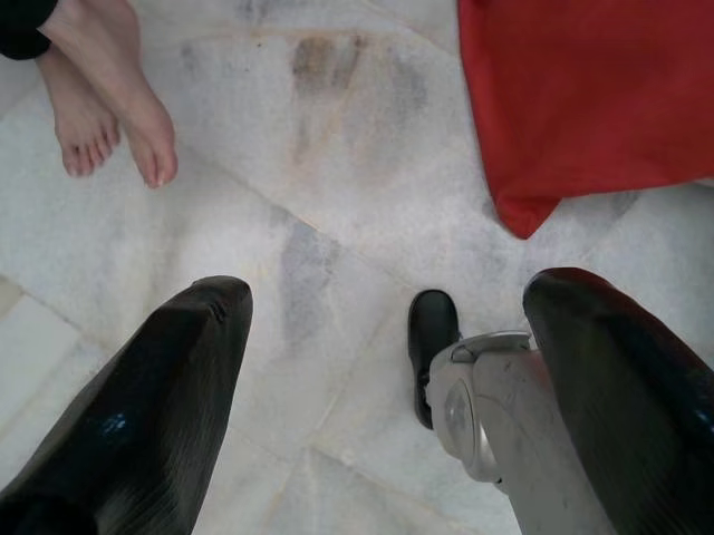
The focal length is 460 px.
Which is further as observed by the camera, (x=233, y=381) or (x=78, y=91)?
(x=78, y=91)

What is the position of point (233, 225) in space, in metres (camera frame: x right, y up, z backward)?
(-0.181, 0.056, -0.662)

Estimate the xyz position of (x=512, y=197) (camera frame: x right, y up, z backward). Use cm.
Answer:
(19.9, 8.6, -58.5)

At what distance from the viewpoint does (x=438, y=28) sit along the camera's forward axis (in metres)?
0.652

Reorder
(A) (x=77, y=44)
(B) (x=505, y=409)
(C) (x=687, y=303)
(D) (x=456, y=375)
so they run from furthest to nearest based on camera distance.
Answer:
(C) (x=687, y=303) > (A) (x=77, y=44) > (D) (x=456, y=375) > (B) (x=505, y=409)

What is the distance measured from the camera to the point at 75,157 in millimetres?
662

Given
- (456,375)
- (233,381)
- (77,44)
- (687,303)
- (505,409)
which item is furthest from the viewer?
(687,303)

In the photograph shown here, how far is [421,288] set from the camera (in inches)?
25.32

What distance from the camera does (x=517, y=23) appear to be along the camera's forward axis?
0.548 metres

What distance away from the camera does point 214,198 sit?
2.181 feet

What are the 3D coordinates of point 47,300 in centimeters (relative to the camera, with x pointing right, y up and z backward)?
(-46.5, -5.4, -68.0)

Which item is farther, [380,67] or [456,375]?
[380,67]

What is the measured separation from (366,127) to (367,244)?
0.169 m

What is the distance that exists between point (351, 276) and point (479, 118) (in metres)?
0.280

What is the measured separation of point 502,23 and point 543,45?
0.089 metres

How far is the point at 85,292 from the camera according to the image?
67.7cm

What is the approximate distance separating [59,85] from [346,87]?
0.401 metres

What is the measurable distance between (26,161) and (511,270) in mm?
740

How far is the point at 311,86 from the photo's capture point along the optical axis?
661 mm

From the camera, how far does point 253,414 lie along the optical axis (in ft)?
2.153

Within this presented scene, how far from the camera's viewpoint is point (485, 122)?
614mm

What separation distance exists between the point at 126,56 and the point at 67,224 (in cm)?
29.3
